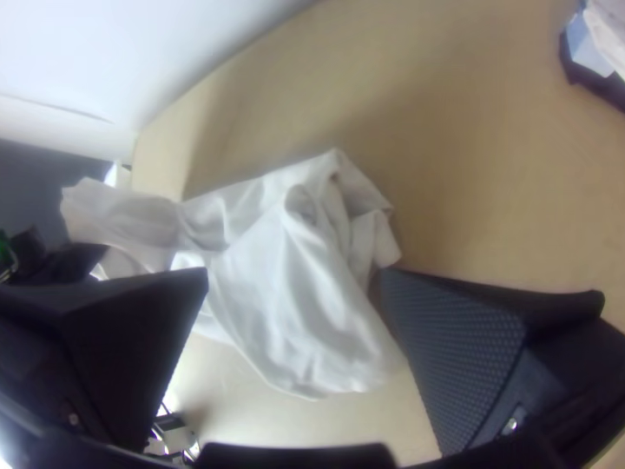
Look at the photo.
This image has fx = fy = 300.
Estimate the distance that separates the point at column 244, row 75 and the point at column 422, row 294. (Unit: centimetres)
41.7 centimetres
Looking at this photo, is the point at column 244, row 75 farther from the camera than the point at column 422, row 294?
Yes
Compute the norm of the vector from the point at column 154, row 173 to the point at column 383, row 179. (Unit: centimetres)
50.5 centimetres
how far the point at column 101, row 147 from the point at column 365, row 194
(Unit: centimetres)
148.3 centimetres
